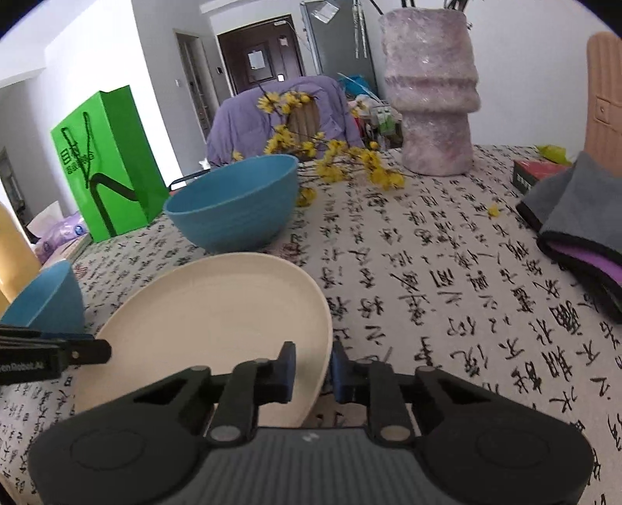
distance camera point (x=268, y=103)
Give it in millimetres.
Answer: ~292 millimetres
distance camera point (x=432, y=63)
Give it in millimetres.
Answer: ~255 millimetres
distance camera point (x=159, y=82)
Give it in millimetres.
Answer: ~2016 millimetres
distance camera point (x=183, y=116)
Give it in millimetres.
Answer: ~2524 millimetres
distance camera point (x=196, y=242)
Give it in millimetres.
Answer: ~268 millimetres
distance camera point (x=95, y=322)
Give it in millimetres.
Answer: ~260 millimetres
